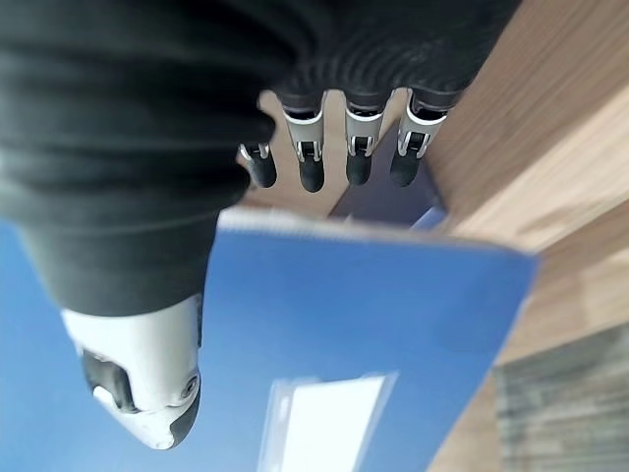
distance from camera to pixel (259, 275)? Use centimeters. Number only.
14.5

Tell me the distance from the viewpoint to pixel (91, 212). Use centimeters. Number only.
6.2

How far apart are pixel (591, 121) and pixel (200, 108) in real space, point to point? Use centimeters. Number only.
43.7

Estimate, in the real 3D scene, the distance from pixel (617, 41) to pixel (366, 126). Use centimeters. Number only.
38.8

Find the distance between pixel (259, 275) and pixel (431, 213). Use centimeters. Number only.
38.9

